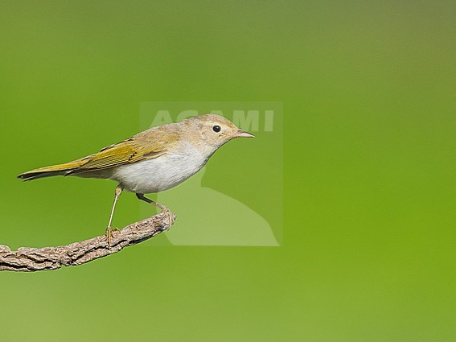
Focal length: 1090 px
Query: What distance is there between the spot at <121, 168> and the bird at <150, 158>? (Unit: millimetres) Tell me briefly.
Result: That's roughly 15 millimetres.
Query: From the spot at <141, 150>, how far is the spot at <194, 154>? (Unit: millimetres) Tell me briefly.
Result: Roughly 27 millimetres.
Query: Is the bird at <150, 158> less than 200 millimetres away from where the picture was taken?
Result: No.
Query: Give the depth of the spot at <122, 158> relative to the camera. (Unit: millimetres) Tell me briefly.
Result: 525 millimetres.
